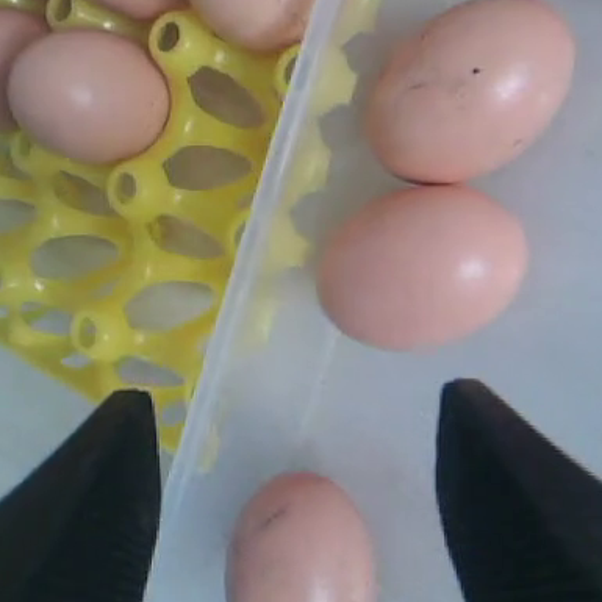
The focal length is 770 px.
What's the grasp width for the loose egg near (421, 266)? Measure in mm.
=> Roughly 55 millimeters
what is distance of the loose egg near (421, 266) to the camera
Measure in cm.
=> Roughly 19.2 centimeters
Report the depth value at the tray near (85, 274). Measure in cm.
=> Roughly 27.9 centimeters
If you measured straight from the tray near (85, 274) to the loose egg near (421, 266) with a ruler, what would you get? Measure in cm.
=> Roughly 13.8 centimeters
